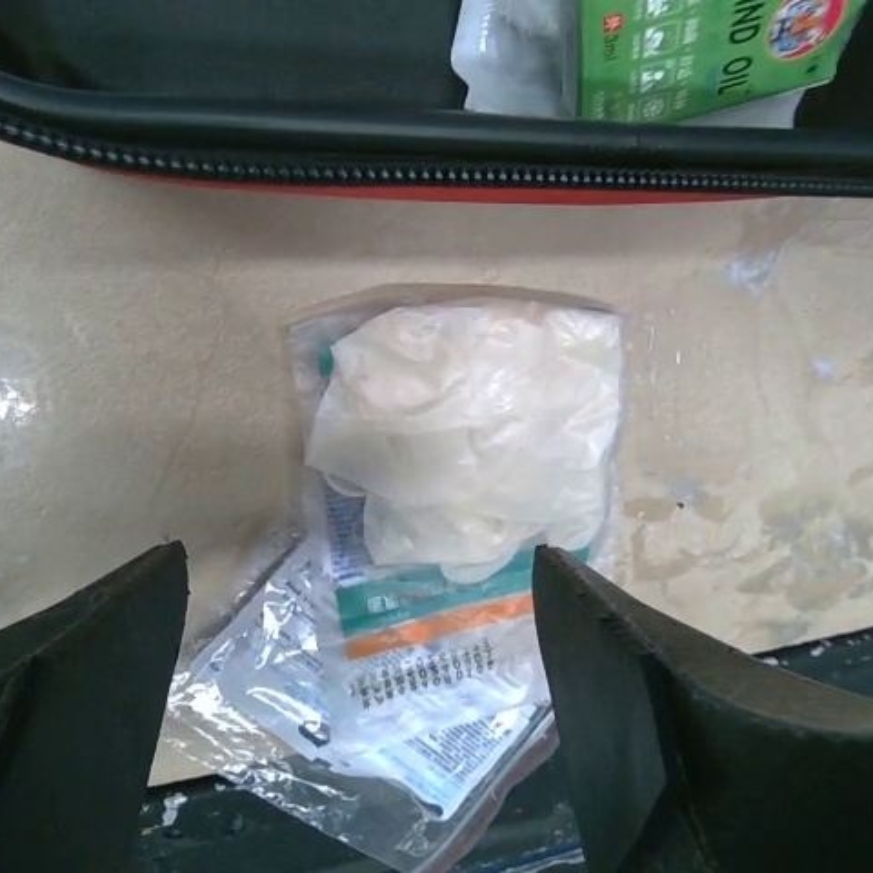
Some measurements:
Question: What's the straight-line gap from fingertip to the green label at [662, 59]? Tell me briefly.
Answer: Around 4.7 inches to the green label at [662, 59].

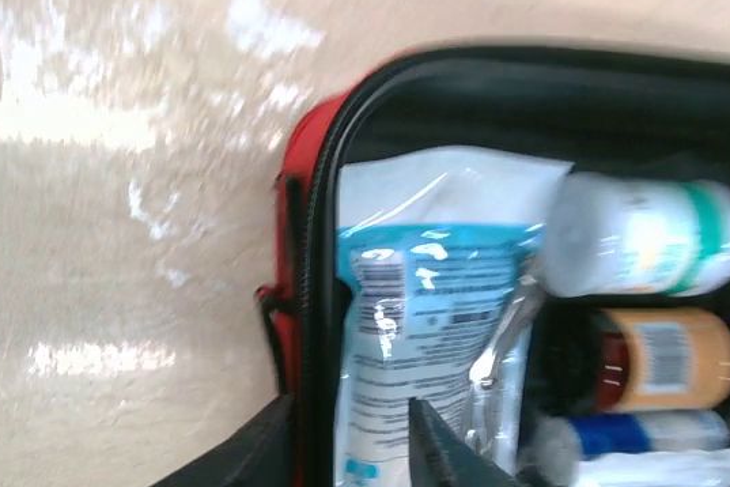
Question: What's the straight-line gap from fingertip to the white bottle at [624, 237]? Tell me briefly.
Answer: Around 4.5 inches to the white bottle at [624, 237].

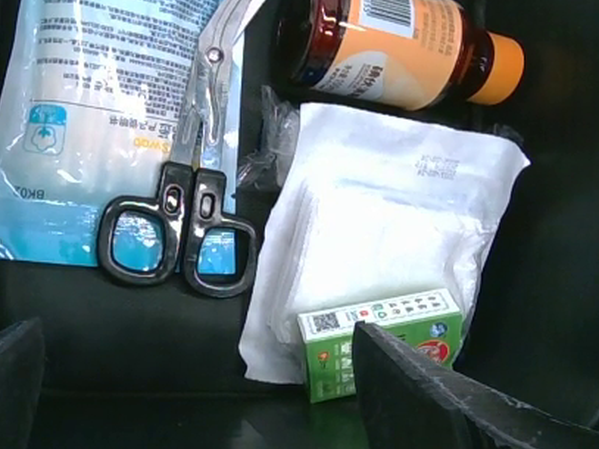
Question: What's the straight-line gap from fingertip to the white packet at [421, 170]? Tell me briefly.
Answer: Around 4.6 inches to the white packet at [421, 170].

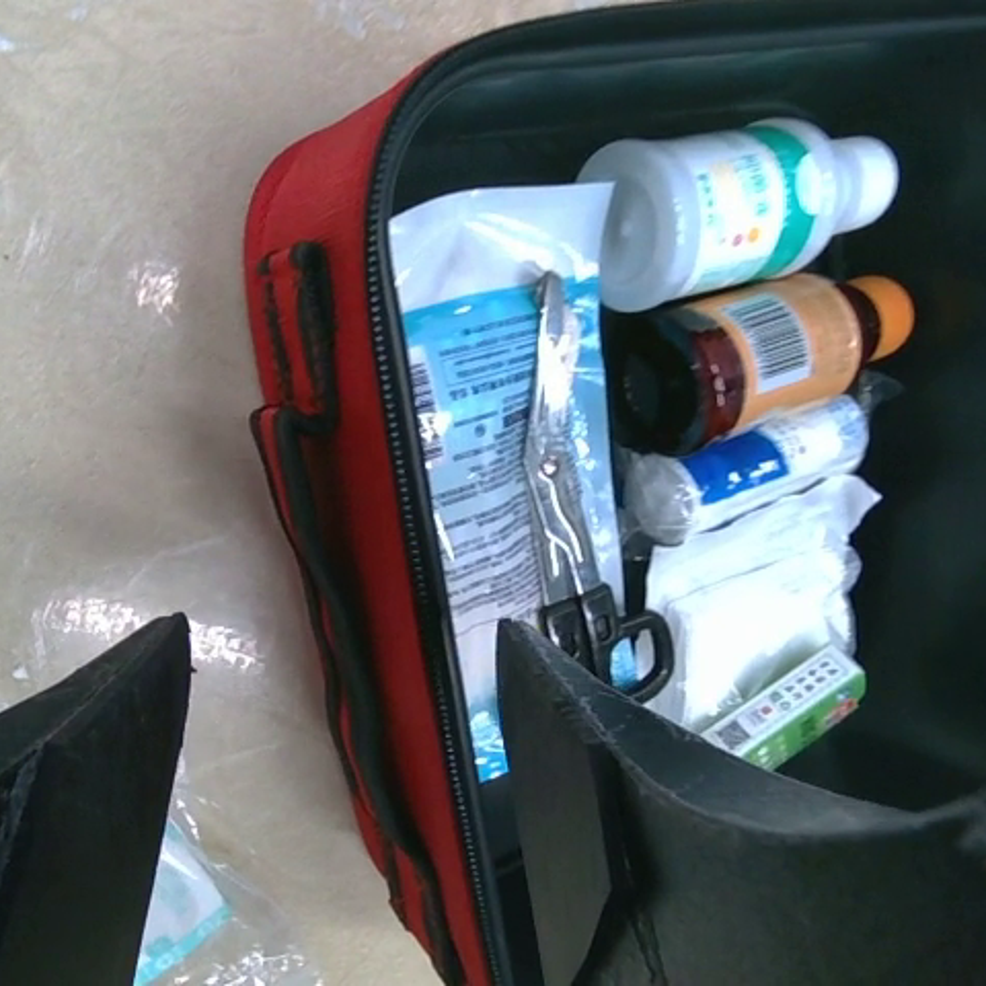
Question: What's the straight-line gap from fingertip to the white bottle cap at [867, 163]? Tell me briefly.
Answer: Around 8.6 inches to the white bottle cap at [867, 163].

